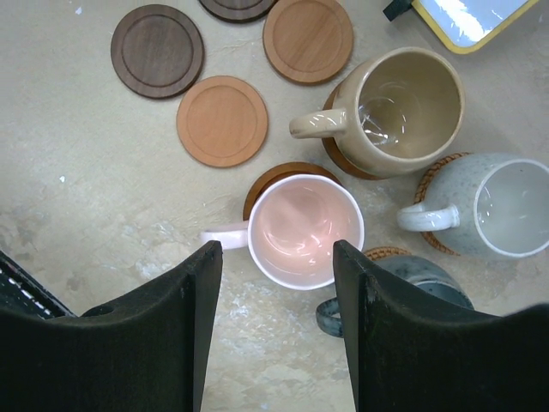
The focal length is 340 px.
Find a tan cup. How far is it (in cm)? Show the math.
Pixel: (407, 107)
Edges: (335, 163), (452, 67)
Size in the image = √((452 − 335)² + (163 − 67)²) = 151 px
Actual size ≈ 13.1 cm
Depth = focal length × actual size / size in the image = 340 × 13.1 / 151 = 29.5 cm
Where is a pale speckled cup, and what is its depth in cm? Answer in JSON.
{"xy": [506, 206], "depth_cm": 32.2}
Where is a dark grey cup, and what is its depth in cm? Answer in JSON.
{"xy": [412, 269], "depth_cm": 27.8}
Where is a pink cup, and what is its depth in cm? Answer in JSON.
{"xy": [304, 227], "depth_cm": 33.8}
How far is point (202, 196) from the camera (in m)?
0.344
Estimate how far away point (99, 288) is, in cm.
34.6
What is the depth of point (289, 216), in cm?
33.6
